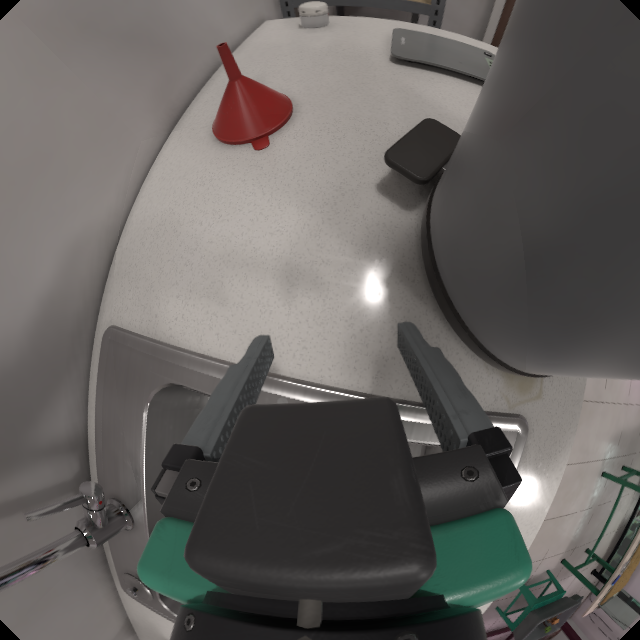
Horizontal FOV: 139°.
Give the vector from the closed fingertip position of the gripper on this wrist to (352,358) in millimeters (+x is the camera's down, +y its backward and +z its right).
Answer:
(20, -60, 19)

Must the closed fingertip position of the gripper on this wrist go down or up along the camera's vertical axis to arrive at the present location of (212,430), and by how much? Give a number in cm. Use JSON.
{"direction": "down", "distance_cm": 2.8}

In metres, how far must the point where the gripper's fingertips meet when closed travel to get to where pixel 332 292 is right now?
0.079

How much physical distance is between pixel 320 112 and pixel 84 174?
30.4 cm

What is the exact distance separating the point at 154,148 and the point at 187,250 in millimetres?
206

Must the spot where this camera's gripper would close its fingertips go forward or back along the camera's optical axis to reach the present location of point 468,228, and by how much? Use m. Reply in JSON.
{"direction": "back", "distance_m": 0.030}

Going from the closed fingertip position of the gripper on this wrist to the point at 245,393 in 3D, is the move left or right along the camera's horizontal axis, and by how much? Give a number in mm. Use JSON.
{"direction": "left", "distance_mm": 43}

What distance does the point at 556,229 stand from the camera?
0.231 ft

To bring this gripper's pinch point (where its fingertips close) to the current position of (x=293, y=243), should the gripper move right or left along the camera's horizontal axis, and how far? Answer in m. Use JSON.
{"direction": "left", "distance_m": 0.035}

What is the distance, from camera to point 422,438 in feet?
0.687

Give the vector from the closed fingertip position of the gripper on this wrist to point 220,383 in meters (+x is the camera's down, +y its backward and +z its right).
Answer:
(0.017, 0.051, -0.056)

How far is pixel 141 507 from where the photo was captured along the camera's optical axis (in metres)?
0.224

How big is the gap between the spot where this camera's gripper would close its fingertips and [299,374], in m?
0.077

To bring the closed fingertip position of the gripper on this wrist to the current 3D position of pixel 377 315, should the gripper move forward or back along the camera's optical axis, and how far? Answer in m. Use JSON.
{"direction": "forward", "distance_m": 0.062}

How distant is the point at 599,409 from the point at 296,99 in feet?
6.811

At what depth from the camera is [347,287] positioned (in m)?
0.236

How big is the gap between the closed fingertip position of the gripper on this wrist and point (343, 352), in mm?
64

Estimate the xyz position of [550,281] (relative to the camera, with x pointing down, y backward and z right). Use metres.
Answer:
(-0.017, -0.087, 0.104)

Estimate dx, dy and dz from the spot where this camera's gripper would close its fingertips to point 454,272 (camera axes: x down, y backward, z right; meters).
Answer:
(-0.048, -0.008, 0.090)

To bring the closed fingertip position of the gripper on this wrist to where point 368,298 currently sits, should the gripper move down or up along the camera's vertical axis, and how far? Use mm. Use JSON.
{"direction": "up", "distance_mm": 32}
